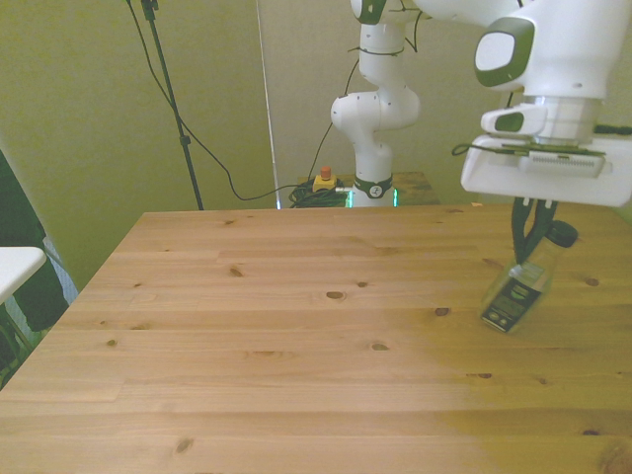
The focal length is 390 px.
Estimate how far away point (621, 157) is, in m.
0.462
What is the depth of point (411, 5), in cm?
78.2
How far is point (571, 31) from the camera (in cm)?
42.0
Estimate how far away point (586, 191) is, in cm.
48.5
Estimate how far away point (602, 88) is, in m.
0.436
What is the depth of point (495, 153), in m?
0.505
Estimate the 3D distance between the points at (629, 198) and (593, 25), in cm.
20.7
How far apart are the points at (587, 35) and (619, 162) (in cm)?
15.4
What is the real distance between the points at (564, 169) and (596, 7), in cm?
17.5
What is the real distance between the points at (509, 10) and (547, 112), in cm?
27.4
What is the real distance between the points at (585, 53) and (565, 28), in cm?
3.5
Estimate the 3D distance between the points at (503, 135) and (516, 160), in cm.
4.2
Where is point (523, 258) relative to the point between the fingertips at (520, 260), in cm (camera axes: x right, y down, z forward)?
-0.1, -0.3, -1.1
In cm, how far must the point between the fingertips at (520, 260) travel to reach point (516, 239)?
3.5
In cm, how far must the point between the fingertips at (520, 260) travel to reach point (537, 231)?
5.1
